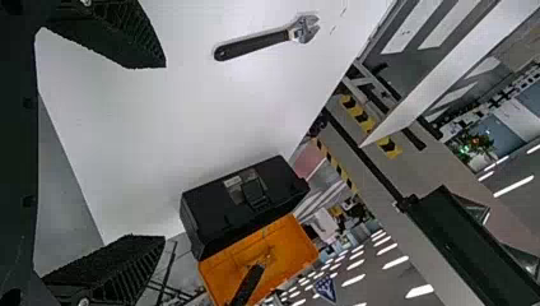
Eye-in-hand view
<question>Let me know the depth of the surface at (x=362, y=264). A rough figure will do.</question>
<answer>8.0 m</answer>
<question>What's the distance to the surface at (x=41, y=60) from the camera position? A rough figure will do.</question>
<answer>0.3 m</answer>
<question>Between the surface at (x=471, y=286) and the surface at (x=168, y=38), which is nearer the lens?</question>
<answer>the surface at (x=168, y=38)</answer>
